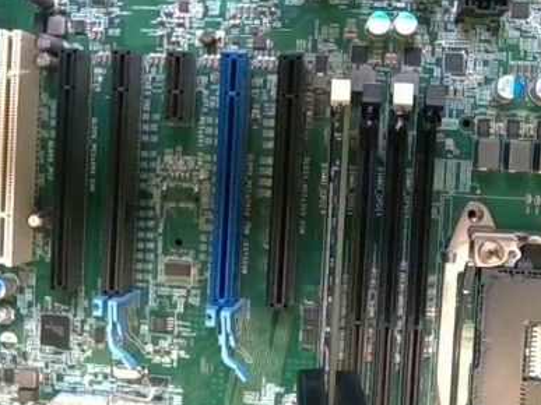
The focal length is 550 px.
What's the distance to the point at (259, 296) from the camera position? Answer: In this image, the depth of the point at (259, 296) is roughly 8.1 in.
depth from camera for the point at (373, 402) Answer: Along the camera's viewing axis, the point at (373, 402) is 7.9 in out.
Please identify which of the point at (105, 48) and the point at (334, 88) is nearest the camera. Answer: Between the point at (105, 48) and the point at (334, 88), the lens is nearest to the point at (334, 88).
